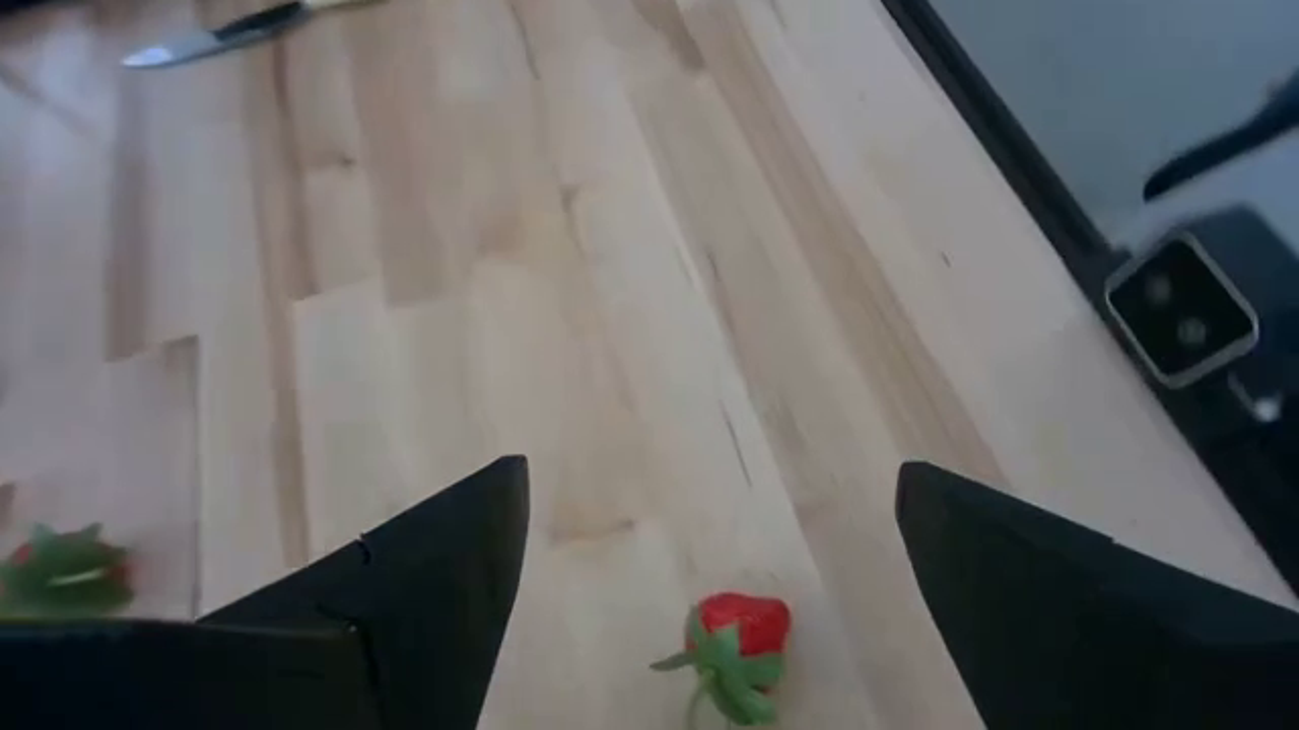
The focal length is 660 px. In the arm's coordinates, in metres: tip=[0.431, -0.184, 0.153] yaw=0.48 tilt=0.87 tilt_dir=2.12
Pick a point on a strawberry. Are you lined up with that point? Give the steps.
Strawberry: pixel (731, 641)
Spot straight below the gripper: (717, 605)
Error right in the picture ≈ 0.004 m
Error up in the picture ≈ -0.011 m
Picture right, in the arm's axes = (cos(yaw), sin(yaw)) = (cos(0.48), sin(0.48)) = (0.887, 0.462)
Picture up, in the arm's axes = (-sin(yaw), cos(yaw)) = (-0.462, 0.887)
Move = error right × picture right + error up × picture up = 0.004 × (0.887, 0.462) + (-0.011) × (-0.462, 0.887) = (0.009, -0.008) m
Goal = tip + move = (0.431, -0.184) + (0.009, -0.008) = (0.440, -0.192) m
Distance to move = √(0.009² + (-0.008)²) = 0.012 m
Lined up (within 0.02 m)? 0.012 < 0.02, so yes
